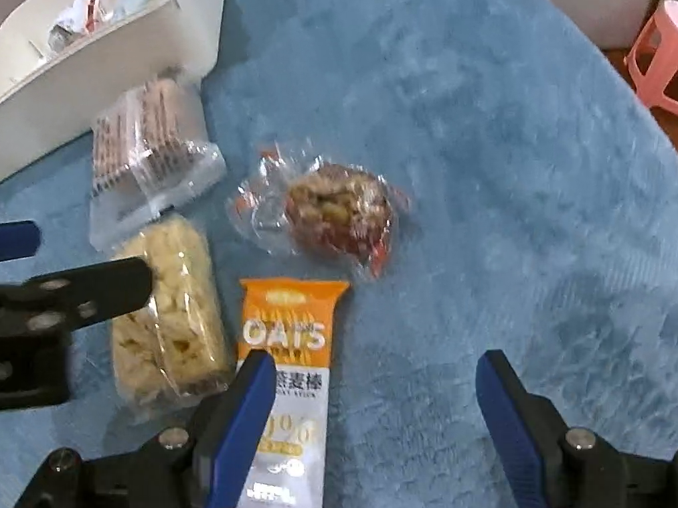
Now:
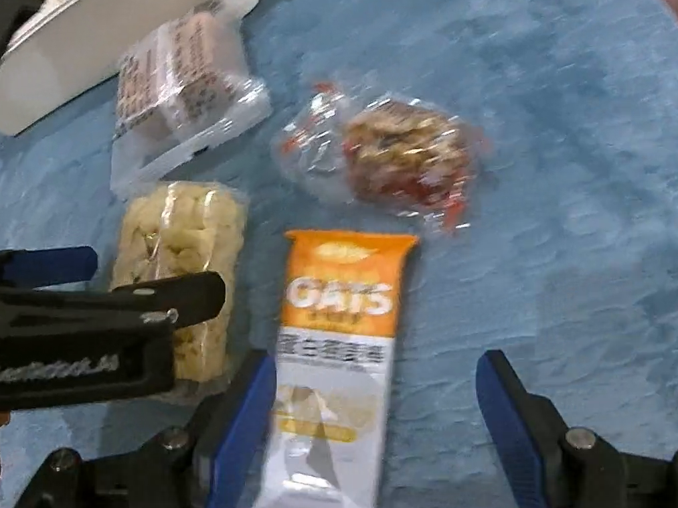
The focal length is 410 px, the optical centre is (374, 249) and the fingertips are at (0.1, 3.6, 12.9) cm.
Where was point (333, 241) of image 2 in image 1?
[278, 288]
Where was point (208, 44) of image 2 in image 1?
[170, 112]
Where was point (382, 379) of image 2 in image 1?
[322, 403]
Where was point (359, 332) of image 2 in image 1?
[301, 364]
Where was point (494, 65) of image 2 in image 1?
[422, 122]
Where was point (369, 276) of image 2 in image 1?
[307, 316]
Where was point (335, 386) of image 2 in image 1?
[283, 409]
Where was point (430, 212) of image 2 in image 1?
[358, 260]
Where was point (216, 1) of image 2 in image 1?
[177, 67]
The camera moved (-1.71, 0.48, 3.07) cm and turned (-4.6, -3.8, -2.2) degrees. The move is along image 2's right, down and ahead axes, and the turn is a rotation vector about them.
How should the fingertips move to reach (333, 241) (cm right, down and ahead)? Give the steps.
Same point in image 1: (278, 288)
Lens distortion: too large to triangulate
Depth ≈ 16.4 cm
Right of the camera = (x − centre x) × depth / focal length = (333 − 374) × 16.4 / 410 = -1.6 cm
Down from the camera = (y − centre y) × depth / focal length = (241 − 249) × 16.4 / 410 = -0.3 cm
From the fingertips = (right, down, depth) − fingertips = (-1.6, -0.3, 16.4) − (0.1, 3.6, 12.9) = (-1.7, -3.9, 3.5) cm
Would the fingertips close on that exact spot? no
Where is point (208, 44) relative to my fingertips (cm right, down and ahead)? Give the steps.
Same point in image 1: (170, 112)
Lens distortion: too large to triangulate
Depth ≈ 19.2 cm
Right of the camera ≈ -9.2 cm
Down from the camera ≈ -11.3 cm
From the fingertips = (right, down, depth) − fingertips = (-9.2, -11.3, 19.2) − (0.1, 3.6, 12.9) = (-9.3, -14.9, 6.3) cm
Would the fingertips close on that exact spot? no
